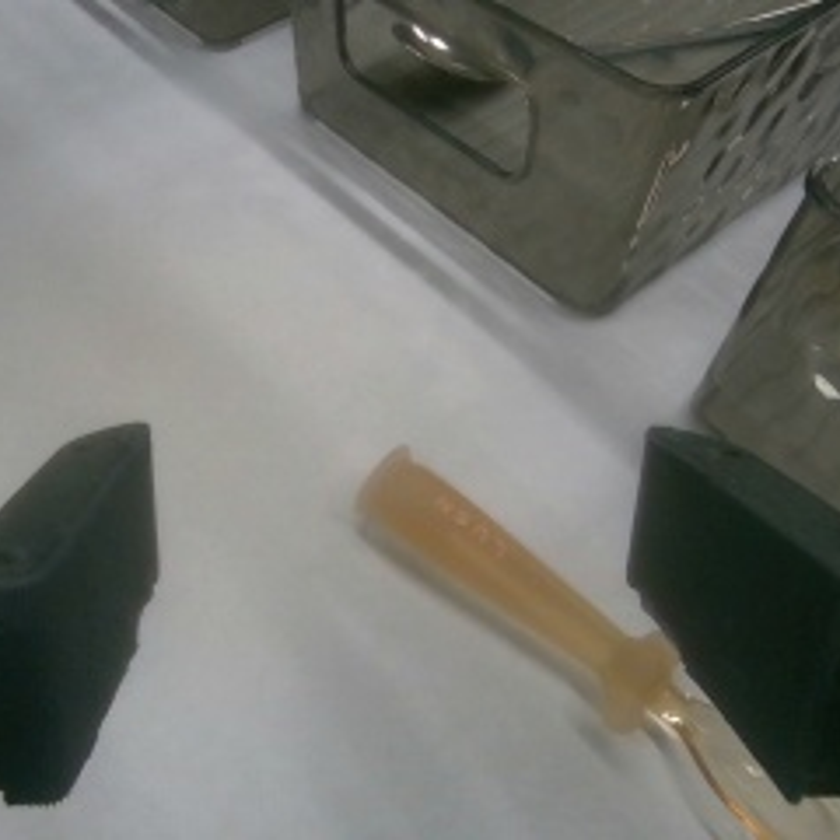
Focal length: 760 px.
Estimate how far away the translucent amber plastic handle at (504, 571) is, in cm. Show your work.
True size ≈ 7.9 cm
Opposite edges: (379, 466), (658, 699)
Size in pixels = √((658 - 379)² + (699 - 466)²) = 363 px
Distance from the camera = focal length · true size / size in pixels = 760 · 7.9 / 363 = 16.5 cm
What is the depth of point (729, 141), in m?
0.20
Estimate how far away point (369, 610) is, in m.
0.18
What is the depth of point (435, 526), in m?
0.18
